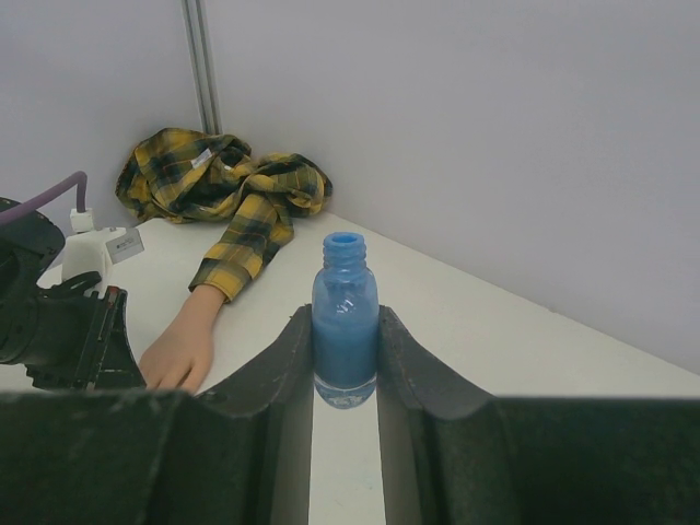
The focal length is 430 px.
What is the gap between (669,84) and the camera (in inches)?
17.53

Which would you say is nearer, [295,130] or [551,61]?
[551,61]

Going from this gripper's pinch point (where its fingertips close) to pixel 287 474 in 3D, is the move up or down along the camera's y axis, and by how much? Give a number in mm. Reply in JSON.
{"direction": "down", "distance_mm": 20}

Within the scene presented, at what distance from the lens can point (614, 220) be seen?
546mm

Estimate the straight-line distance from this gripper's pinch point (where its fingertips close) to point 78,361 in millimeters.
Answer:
321

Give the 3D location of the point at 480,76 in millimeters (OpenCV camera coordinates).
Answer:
(169, -250, 553)

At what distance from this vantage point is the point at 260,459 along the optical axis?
0.055 meters

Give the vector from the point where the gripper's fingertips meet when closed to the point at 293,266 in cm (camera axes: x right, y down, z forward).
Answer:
(-9.6, -2.0, 57.3)

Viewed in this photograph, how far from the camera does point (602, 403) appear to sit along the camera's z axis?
3.4 centimetres

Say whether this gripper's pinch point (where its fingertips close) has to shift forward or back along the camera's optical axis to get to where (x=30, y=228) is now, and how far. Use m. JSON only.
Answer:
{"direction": "forward", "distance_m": 0.142}

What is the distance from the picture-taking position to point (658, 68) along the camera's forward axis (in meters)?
0.443

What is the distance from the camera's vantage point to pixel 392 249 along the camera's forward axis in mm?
769

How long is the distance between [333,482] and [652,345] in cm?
48.3

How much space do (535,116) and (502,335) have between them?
11.89 inches

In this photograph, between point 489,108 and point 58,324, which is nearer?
point 58,324

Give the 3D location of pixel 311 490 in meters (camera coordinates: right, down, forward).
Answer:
(-0.042, 0.232, 0.442)

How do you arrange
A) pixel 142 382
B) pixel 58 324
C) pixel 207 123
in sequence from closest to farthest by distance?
1. pixel 58 324
2. pixel 142 382
3. pixel 207 123

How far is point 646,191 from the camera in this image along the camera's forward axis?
1.663 feet

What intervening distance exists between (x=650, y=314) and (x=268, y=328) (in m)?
0.529

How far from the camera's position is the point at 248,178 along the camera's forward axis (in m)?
0.767

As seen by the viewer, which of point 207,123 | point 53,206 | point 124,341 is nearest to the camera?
point 124,341

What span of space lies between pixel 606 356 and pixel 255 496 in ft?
2.164

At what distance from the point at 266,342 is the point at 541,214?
1.397 ft

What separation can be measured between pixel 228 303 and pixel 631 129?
0.574 meters

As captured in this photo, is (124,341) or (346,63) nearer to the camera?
(124,341)

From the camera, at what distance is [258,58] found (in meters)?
0.760

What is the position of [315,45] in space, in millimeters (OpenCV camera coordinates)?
(-57, -355, 678)
